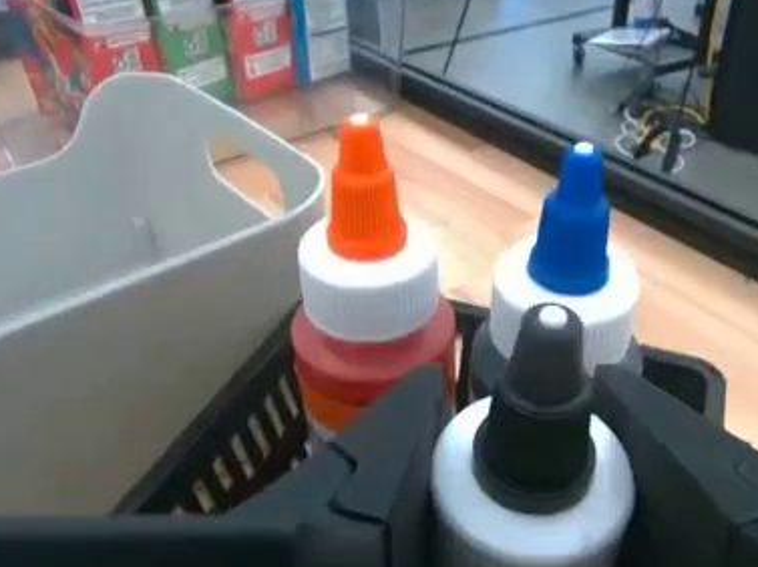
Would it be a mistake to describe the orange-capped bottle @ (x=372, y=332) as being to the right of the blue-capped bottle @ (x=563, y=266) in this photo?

yes

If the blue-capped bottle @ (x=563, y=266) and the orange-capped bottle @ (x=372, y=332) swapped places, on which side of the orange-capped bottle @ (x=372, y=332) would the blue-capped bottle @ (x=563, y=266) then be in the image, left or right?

left

